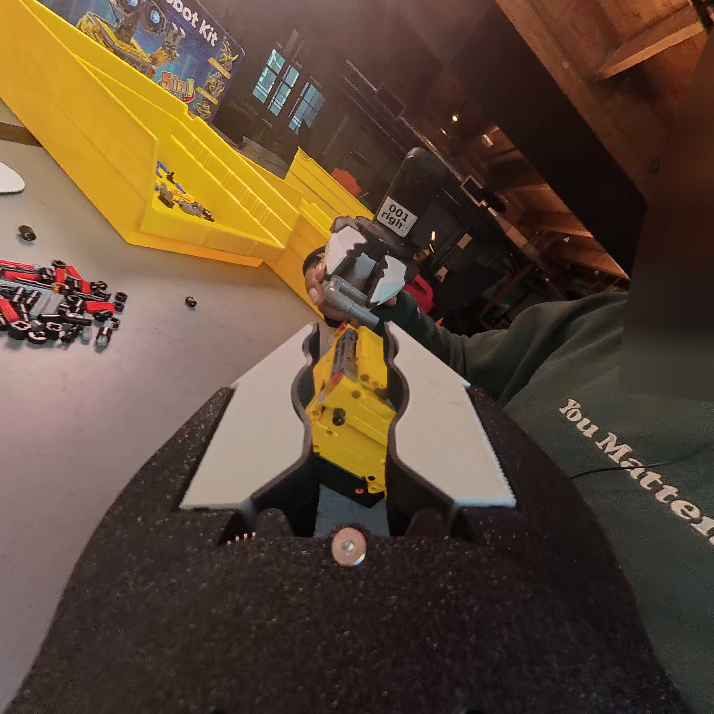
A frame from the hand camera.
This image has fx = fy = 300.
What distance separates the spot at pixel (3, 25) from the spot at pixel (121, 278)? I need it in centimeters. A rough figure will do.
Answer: Best guess: 30 centimeters.
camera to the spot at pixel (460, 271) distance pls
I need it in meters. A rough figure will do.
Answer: Around 1.52 meters.
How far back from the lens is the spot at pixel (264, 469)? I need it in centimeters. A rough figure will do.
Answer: Estimated at 7 centimeters.
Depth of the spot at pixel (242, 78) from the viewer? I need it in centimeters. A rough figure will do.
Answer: Its depth is about 351 centimeters.
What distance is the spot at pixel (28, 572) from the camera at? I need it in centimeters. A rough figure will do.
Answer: 11 centimeters.
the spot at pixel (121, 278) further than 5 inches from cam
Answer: yes
